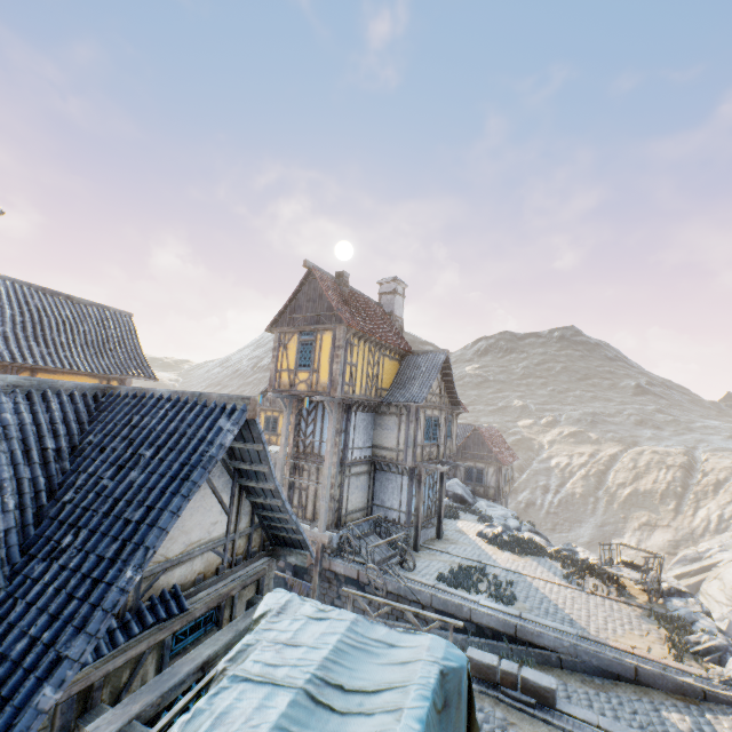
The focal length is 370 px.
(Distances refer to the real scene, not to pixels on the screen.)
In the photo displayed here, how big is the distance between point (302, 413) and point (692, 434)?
83.8 m

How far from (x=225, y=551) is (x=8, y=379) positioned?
4082mm

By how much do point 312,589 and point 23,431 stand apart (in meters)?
13.9

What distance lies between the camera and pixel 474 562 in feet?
55.1

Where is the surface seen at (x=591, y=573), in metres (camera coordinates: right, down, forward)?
(10.00, 9.19, 16.20)

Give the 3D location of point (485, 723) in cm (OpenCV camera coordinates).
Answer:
(257, 767, 786)

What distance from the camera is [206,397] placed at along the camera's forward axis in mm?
5582

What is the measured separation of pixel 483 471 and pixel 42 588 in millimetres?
31340

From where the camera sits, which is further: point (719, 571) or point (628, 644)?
point (719, 571)

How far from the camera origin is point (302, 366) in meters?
16.6

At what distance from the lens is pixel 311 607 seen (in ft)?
19.7

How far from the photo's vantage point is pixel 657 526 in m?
44.1

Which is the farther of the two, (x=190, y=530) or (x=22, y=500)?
(x=190, y=530)

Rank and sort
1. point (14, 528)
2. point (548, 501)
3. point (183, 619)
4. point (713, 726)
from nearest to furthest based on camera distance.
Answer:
point (14, 528), point (183, 619), point (713, 726), point (548, 501)

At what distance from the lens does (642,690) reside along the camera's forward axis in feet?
32.7

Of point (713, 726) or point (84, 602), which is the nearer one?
point (84, 602)

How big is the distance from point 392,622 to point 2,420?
46.5ft

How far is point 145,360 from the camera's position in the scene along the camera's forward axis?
1616cm

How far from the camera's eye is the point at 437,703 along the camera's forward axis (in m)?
4.41

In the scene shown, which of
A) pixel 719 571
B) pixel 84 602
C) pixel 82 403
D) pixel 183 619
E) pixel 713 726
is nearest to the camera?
pixel 84 602

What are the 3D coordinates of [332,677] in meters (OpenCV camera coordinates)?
(-0.42, 3.90, 4.57)

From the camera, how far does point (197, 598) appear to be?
5.45 m

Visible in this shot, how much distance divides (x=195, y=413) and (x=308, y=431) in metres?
13.1
